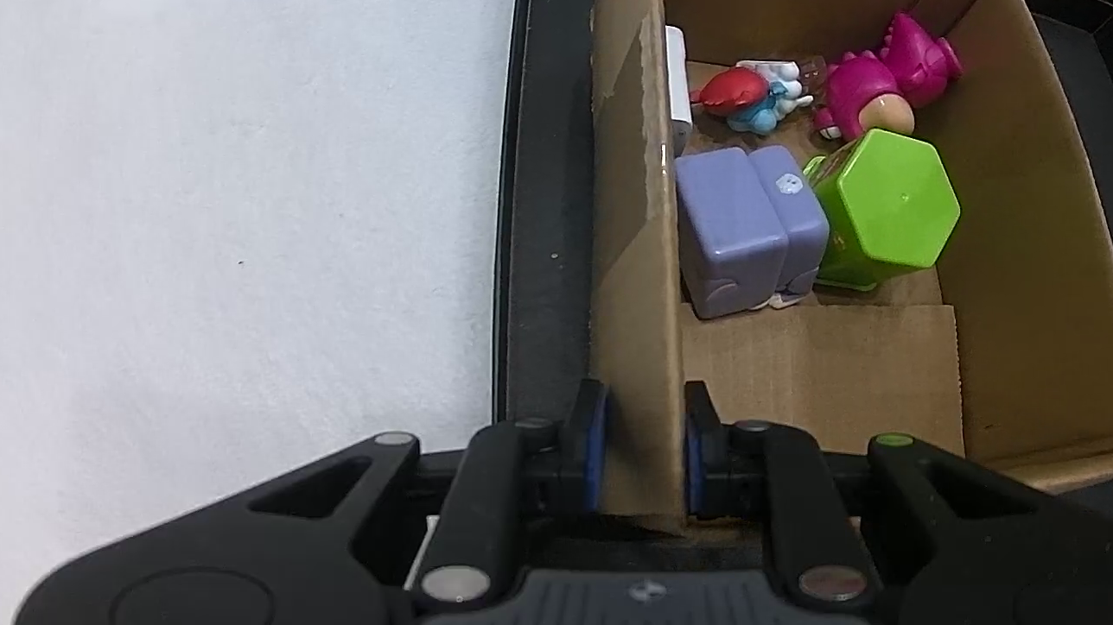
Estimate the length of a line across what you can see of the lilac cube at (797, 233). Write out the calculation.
Physical span ≈ 5.1 cm
Edges: (779, 145), (809, 290)
Apparent span = √((809 - 779)² + (290 - 145)²) = 148 px
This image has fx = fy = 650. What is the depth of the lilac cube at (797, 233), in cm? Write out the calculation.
Depth = focal length × physical span / apparent span = 650 × 5.1 / 148 = 22.4 cm
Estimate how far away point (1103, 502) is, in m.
0.251
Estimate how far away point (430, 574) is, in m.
0.061
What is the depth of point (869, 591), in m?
0.058
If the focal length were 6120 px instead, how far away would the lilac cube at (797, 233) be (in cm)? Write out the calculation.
Depth = focal length × physical span / apparent span = 6120 × 5.1 / 148 = 210.9 cm
